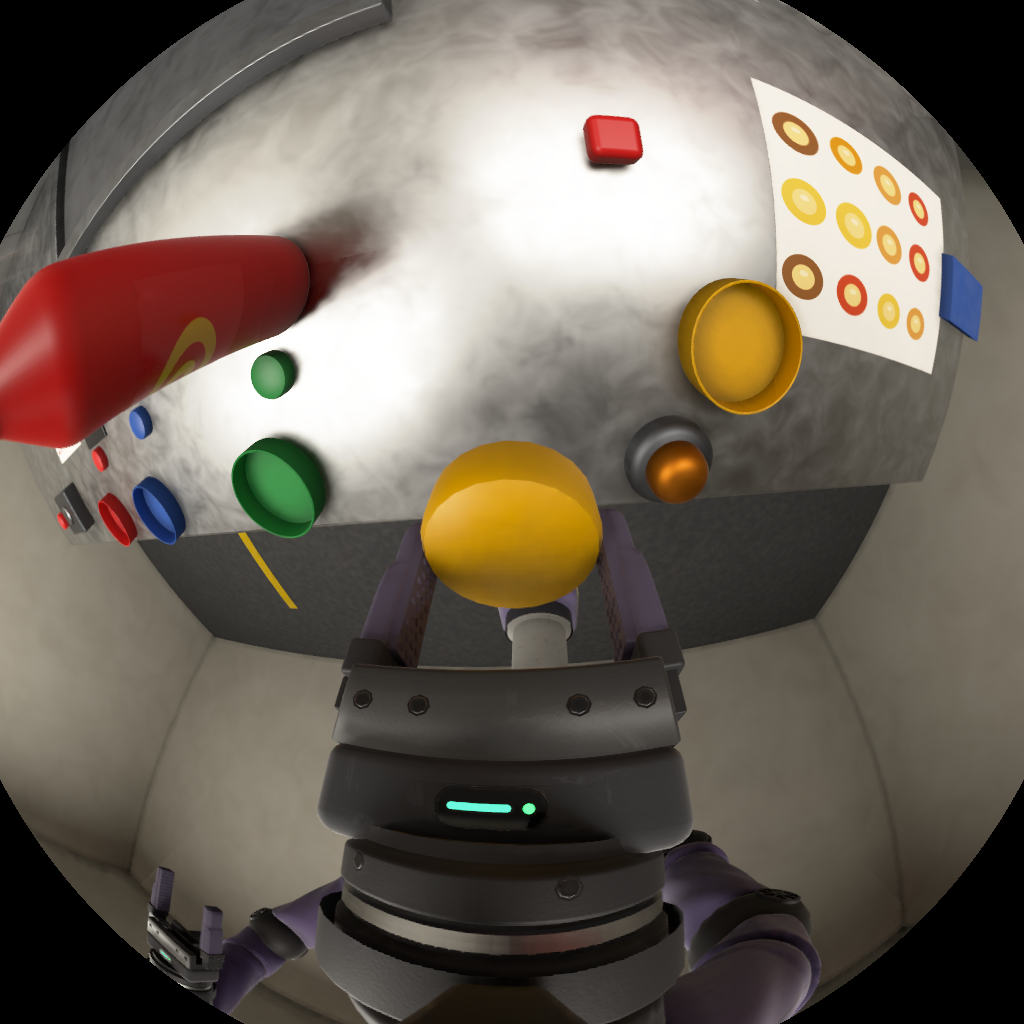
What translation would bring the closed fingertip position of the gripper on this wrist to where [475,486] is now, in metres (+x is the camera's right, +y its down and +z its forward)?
(-0.011, -0.015, -0.036)

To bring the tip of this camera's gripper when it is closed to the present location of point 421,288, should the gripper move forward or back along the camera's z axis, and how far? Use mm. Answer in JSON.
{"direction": "forward", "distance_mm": 159}

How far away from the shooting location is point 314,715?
2.085 metres

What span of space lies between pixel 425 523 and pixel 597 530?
52mm

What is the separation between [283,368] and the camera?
31.6cm

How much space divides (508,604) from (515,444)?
0.057 m

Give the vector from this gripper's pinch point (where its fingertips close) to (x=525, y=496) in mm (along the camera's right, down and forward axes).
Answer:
(3, -12, -36)

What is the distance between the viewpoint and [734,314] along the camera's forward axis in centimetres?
28.0

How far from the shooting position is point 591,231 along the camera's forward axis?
250mm

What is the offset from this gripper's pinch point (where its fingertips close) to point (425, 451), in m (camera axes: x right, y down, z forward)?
(-0.104, -0.080, 0.273)

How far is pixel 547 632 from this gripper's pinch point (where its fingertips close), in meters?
0.449

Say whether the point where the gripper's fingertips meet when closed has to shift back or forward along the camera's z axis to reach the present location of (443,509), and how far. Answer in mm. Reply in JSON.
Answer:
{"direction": "back", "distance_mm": 31}

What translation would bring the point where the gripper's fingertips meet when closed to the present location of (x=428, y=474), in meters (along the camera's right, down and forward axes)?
(-0.105, -0.054, 0.292)

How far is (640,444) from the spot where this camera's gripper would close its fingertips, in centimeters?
29.0

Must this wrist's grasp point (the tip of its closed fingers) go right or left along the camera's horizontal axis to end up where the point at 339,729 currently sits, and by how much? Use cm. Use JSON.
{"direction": "left", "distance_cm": 3.6}

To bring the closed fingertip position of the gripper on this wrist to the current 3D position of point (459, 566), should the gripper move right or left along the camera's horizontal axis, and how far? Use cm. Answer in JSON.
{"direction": "left", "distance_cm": 1.8}

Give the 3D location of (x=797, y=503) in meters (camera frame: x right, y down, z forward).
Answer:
(1.548, -0.046, 1.445)

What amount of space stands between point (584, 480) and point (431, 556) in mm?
55

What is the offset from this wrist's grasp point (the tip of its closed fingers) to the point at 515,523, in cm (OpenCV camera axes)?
(0.0, -0.5, -3.2)

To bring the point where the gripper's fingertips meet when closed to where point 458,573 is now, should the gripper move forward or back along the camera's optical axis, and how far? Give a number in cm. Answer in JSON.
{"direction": "back", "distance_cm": 1.9}
